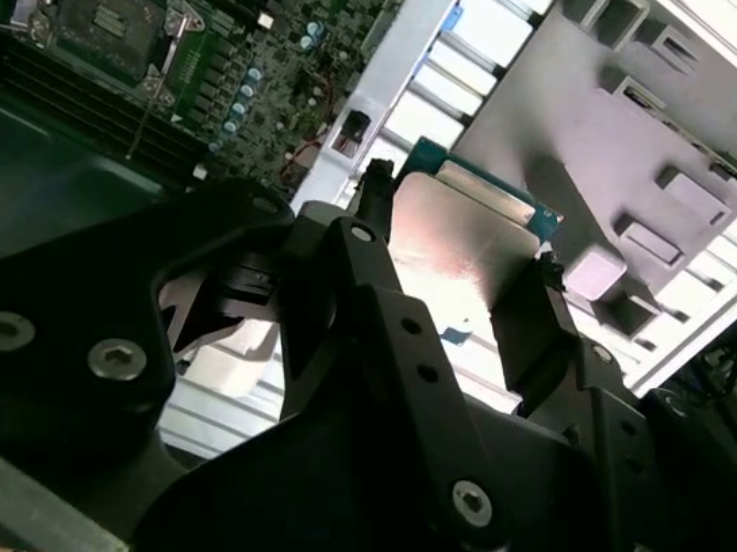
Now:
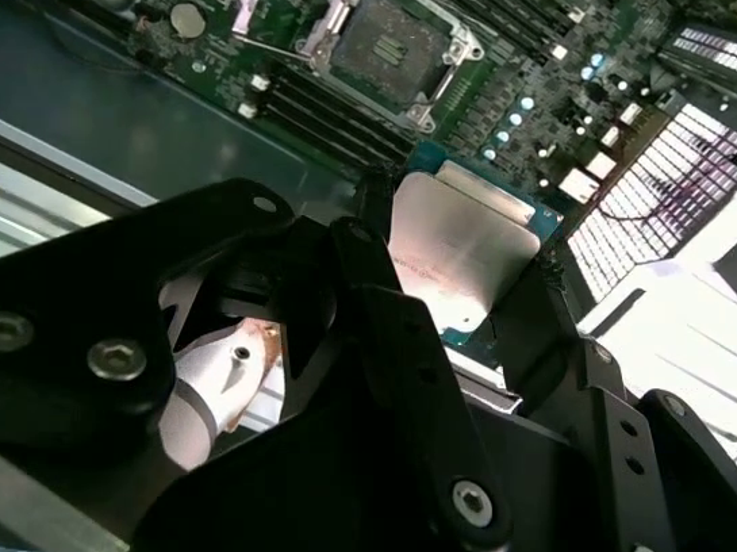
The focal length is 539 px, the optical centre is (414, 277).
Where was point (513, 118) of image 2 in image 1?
[244, 89]
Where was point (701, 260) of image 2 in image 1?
hidden
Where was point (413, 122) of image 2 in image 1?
[149, 95]
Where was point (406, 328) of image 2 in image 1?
on the gripper
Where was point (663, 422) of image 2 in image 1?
on the gripper
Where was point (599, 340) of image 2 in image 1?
hidden
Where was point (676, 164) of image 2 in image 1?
hidden
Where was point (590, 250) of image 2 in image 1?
hidden
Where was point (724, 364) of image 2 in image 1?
hidden
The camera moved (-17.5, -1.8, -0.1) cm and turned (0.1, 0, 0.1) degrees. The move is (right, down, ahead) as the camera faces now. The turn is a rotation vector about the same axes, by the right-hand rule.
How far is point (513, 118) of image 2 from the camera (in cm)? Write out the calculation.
Same point in image 1: (244, 89)
Lens distortion: small
With the camera's turn undone = (244, 89) rotated by (-0.1, 0, -0.1) degrees = (244, 90)
Shift in x = 244 - 513 = -269 px
Pixels from centre = 244 - 414 = -170 px
Depth = (focal length × move right - pixels from centre × move ahead) / shift = (539 × (-17.5) - (-170) × (-0.1)) / (-269) = (-9432.5 - 17) / (-269) = -9449.5 / (-269) = 35.1 cm
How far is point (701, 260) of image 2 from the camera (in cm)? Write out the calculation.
Same point in image 1: hidden, so can't triangulate
Depth by eye ≈ 24.1 cm
